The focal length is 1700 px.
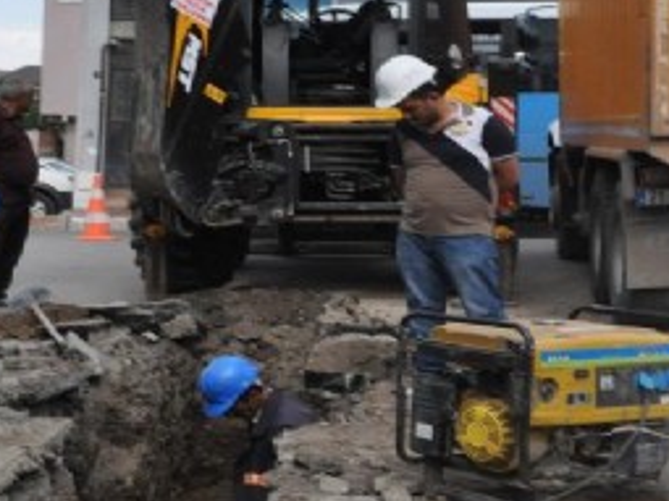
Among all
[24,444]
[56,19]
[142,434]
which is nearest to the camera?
[24,444]

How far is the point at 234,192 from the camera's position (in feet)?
38.6

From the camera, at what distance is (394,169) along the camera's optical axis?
38.8ft

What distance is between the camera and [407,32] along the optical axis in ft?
39.9

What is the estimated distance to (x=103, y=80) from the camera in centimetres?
2095

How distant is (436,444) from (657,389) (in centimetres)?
80

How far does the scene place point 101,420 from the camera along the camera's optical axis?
8.51m

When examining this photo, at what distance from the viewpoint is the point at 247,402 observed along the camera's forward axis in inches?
303

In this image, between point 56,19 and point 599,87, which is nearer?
point 599,87

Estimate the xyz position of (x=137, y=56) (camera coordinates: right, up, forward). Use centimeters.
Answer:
(-131, 129, 1130)

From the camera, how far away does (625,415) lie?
5.87 meters

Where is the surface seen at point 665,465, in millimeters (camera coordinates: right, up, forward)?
(1179, -767, 6046)

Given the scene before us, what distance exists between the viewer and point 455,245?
772 centimetres

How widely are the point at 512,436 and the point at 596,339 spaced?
1.56 ft

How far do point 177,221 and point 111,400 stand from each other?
349cm

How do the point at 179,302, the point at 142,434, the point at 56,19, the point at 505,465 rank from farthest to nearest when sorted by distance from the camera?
1. the point at 56,19
2. the point at 179,302
3. the point at 142,434
4. the point at 505,465

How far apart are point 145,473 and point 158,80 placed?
321cm

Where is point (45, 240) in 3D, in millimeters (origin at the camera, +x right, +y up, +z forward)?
(-3429, 125, 20180)

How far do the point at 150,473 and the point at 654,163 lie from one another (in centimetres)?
394

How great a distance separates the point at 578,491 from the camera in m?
6.04

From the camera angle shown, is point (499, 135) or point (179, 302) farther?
point (179, 302)

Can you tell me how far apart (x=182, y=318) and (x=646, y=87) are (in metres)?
3.19

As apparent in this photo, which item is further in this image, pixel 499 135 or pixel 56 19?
pixel 56 19
